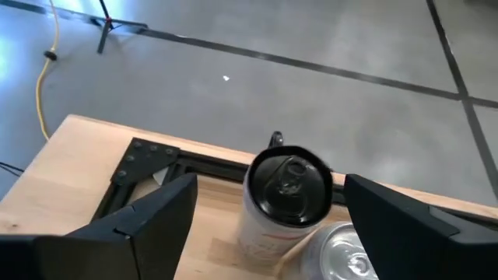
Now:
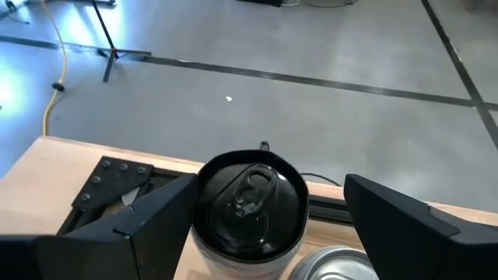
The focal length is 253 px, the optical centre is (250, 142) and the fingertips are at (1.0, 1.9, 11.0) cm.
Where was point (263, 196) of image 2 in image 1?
[301, 181]
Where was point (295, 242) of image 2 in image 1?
[322, 217]
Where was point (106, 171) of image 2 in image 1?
[137, 151]
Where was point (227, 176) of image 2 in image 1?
[273, 164]
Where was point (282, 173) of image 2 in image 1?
[314, 164]
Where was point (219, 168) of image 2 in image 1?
[265, 158]
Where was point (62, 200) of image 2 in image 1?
[99, 175]
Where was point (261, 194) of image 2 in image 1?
[300, 180]
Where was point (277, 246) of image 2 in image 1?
[309, 219]
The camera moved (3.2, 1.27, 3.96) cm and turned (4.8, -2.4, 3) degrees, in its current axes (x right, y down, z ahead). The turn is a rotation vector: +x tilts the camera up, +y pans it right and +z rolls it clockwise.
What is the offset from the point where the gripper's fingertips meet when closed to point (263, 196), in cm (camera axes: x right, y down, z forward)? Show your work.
Match in image 1: (301, 181)
Lens distortion: small
Without the rotation = (301, 181) rotated by (-4.8, 2.4, -3) degrees = (316, 200)
Shift in x = 316 - 263 = 53 px
Pixels from centre = 316 - 250 = 66 px
Depth = (focal length * move right - pixels from centre * move ahead) / shift = (253 * 3.2 - 66 * 3.96) / 53 = (809.6 - 261.36) / 53 = 548.24 / 53 = 10.3 cm
Right of the camera = (x - centre x) * depth / focal length = (263 - 250) * 10.3 / 253 = 0.5 cm
Down from the camera = (y - centre y) * depth / focal length = (196 - 142) * 10.3 / 253 = 2.2 cm
From the fingertips = (right, down, depth) - fingertips = (0.5, 2.2, 10.3) - (1.0, 1.9, 11.0) = (-0.5, 0.3, -0.7) cm
Between the fingers? yes
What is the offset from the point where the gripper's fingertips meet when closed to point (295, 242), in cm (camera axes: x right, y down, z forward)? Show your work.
Match in image 1: (322, 217)
Lens distortion: small
Without the rotation = (322, 217) rotated by (-4.8, 2.4, -3) degrees = (340, 238)
Shift in x = 340 - 295 = 45 px
Pixels from centre = 340 - 250 = 90 px
Depth = (focal length * move right - pixels from centre * move ahead) / shift = (253 * 3.2 - 90 * 3.96) / 45 = (809.6 - 356.4) / 45 = 453.2 / 45 = 10.1 cm
Right of the camera = (x - centre x) * depth / focal length = (295 - 250) * 10.1 / 253 = 1.8 cm
Down from the camera = (y - centre y) * depth / focal length = (242 - 142) * 10.1 / 253 = 4.0 cm
From the fingertips = (right, down, depth) - fingertips = (1.8, 4.0, 10.1) - (1.0, 1.9, 11.0) = (0.8, 2.1, -0.9) cm
Between the fingers? maybe
